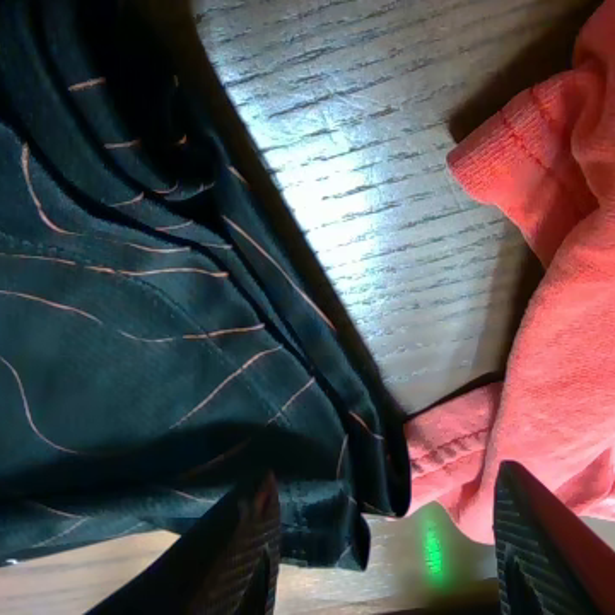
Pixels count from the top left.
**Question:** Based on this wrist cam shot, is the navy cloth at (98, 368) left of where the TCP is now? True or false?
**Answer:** true

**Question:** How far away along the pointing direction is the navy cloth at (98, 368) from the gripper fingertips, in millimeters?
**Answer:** 47

